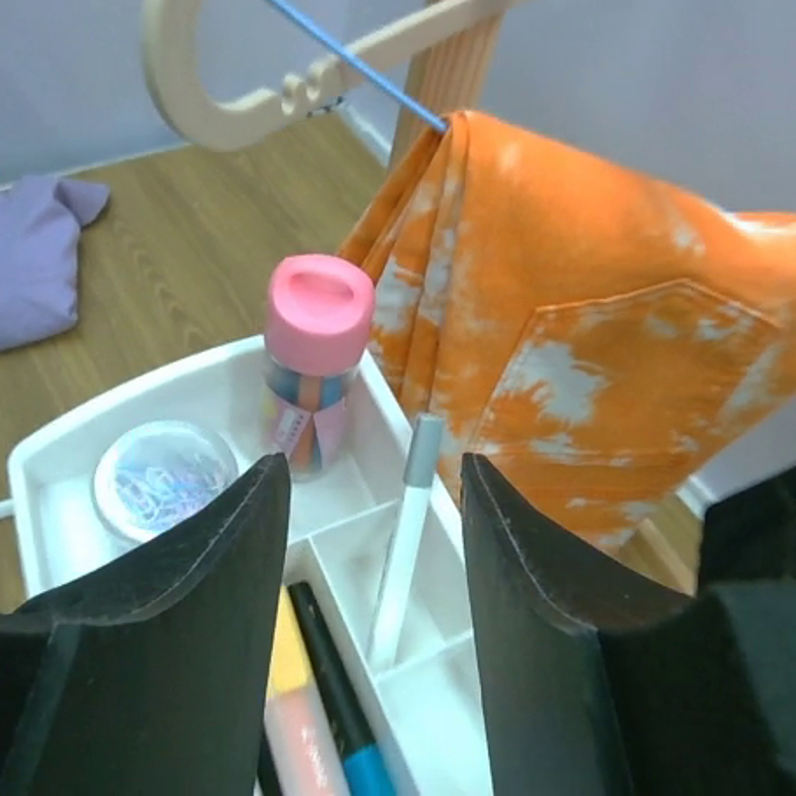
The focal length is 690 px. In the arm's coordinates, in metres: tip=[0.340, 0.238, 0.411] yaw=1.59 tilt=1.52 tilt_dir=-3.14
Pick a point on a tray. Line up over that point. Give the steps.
Tray: at (422, 707)
Where the gripper would land: (309, 666)
Offset right in the picture ≈ 0.048 m
Offset up in the picture ≈ -0.013 m
Picture right, in the arm's axes = (cos(yaw), sin(yaw)) = (cos(1.59), sin(1.59)) = (-0.019, 1.000)
Picture up, in the arm's axes = (-sin(yaw), cos(yaw)) = (-1.000, -0.019)
Move = offset right × picture right + offset up × picture up = 0.048 × (-0.019, 1.000) + (-0.013) × (-1.000, -0.019) = (0.012, 0.048) m
Goal = tip + move = (0.340, 0.238) + (0.012, 0.048) = (0.352, 0.286) m
Distance to move = √(0.012² + 0.048²) = 0.049 m
Lined up already (within 0.02 m)? 0.049 ≥ 0.02, so no
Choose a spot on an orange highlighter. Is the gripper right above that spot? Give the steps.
Orange highlighter: at (301, 744)
Where the gripper would land: (309, 666)
Offset right in the picture ≈ -0.002 m
Offset up in the picture ≈ -0.028 m
Picture right, in the arm's axes = (cos(yaw), sin(yaw)) = (cos(1.59), sin(1.59)) = (-0.019, 1.000)
Picture up, in the arm's axes = (-sin(yaw), cos(yaw)) = (-1.000, -0.019)
Move = offset right × picture right + offset up × picture up = -0.002 × (-0.019, 1.000) + (-0.028) × (-1.000, -0.019) = (0.028, -0.001) m
Goal = tip + move = (0.340, 0.238) + (0.028, -0.001) = (0.368, 0.237) m
Distance to move = √(0.028² + (-0.001)²) = 0.028 m
Lined up (within 0.02 m)? 0.028 ≥ 0.02, so no
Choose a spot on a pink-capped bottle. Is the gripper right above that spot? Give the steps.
Pink-capped bottle: at (321, 296)
Where the gripper would land: (309, 666)
Offset right in the picture ≈ -0.012 m
Offset up in the picture ≈ 0.110 m
Picture right, in the arm's axes = (cos(yaw), sin(yaw)) = (cos(1.59), sin(1.59)) = (-0.019, 1.000)
Picture up, in the arm's axes = (-sin(yaw), cos(yaw)) = (-1.000, -0.019)
Move = offset right × picture right + offset up × picture up = -0.012 × (-0.019, 1.000) + 0.110 × (-1.000, -0.019) = (-0.110, -0.014) m
Goal = tip + move = (0.340, 0.238) + (-0.110, -0.014) = (0.230, 0.224) m
Distance to move = √((-0.110)² + (-0.014)²) = 0.111 m
Lined up (within 0.02 m)? 0.111 ≥ 0.02, so no
